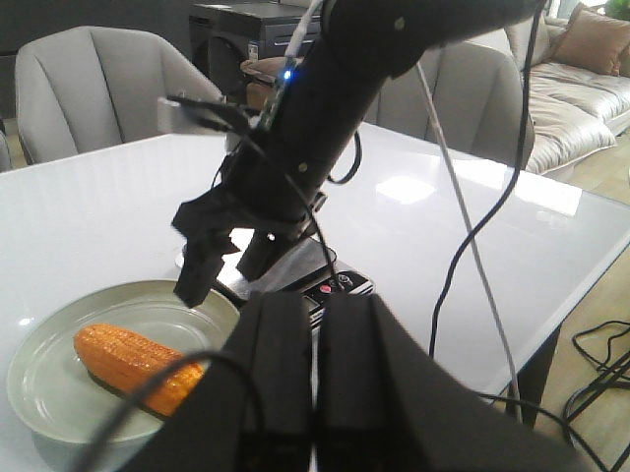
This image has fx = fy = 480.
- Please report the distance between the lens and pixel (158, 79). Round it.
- 124 cm.
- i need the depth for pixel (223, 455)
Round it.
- 6 cm.
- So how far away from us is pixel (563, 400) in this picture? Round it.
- 146 cm.
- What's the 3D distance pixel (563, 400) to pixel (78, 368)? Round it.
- 146 cm.
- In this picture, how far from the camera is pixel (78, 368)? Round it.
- 44 cm.
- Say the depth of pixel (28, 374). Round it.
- 42 cm.
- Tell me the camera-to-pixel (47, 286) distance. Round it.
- 55 cm.
